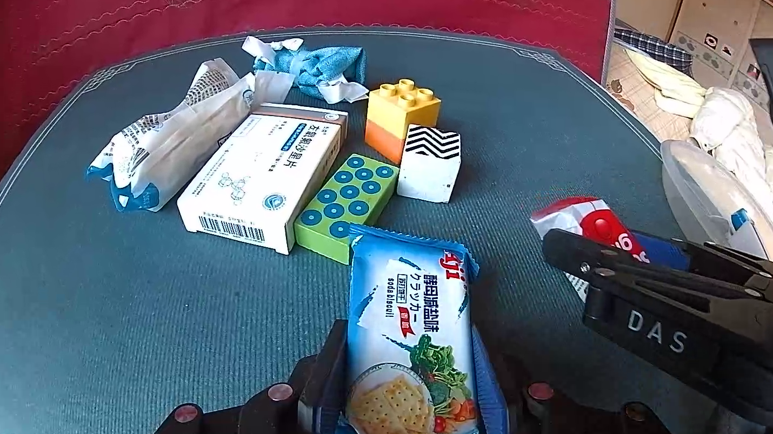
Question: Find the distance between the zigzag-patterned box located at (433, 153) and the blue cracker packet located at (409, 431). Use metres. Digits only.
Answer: 0.128

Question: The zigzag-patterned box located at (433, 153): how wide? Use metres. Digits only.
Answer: 0.029

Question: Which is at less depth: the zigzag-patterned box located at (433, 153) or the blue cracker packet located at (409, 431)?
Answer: blue cracker packet

